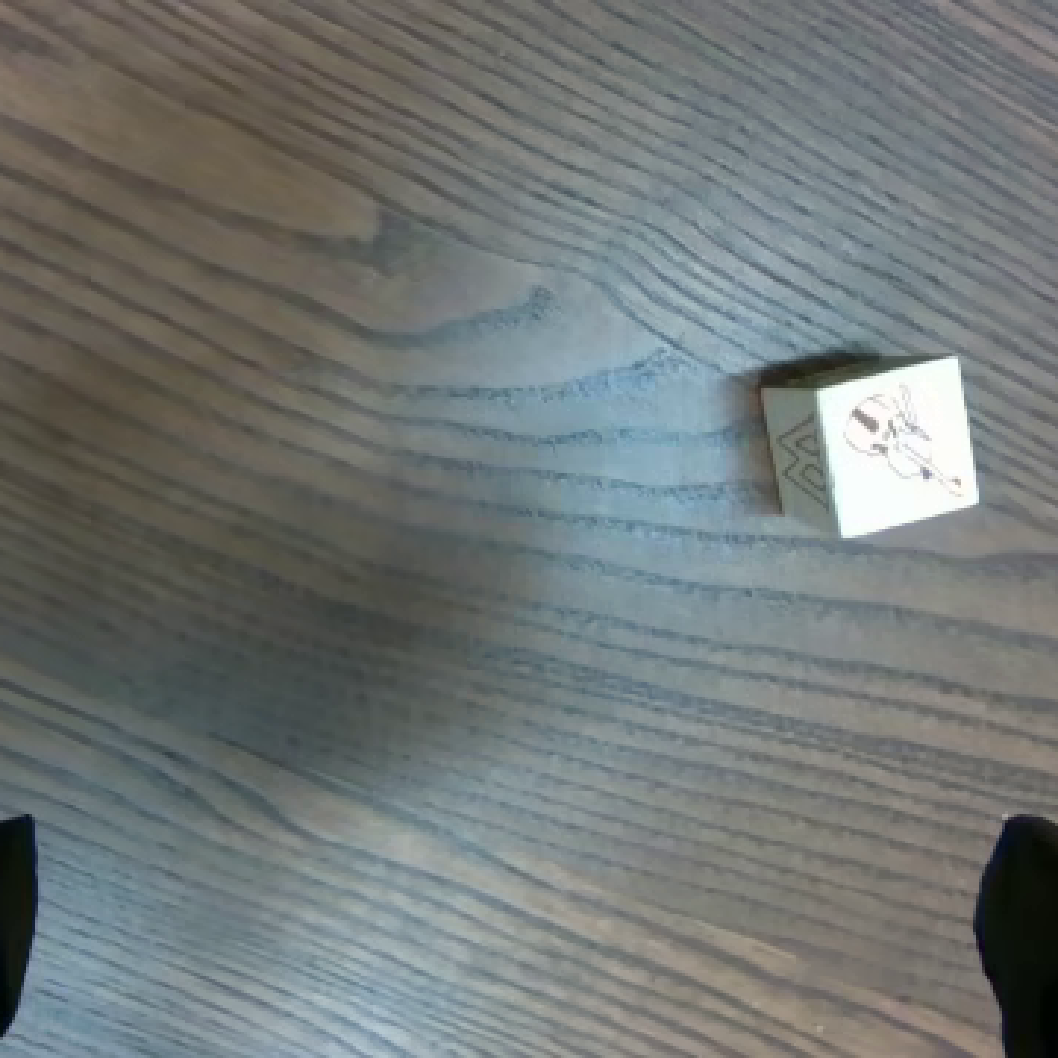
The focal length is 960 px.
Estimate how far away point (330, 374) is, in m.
0.21
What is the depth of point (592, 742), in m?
0.22
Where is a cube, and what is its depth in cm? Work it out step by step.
Pixel: (868, 424)
Opposite edges: (857, 366), (887, 527)
Apparent size = sqrt((887 - 857)^2 + (527 - 366)^2) = 164 px
Real size: about 3.3 cm
Distance from the camera = focal length * real size / apparent size = 960 * 3.3 / 164 = 19.3 cm
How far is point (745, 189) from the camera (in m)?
0.21
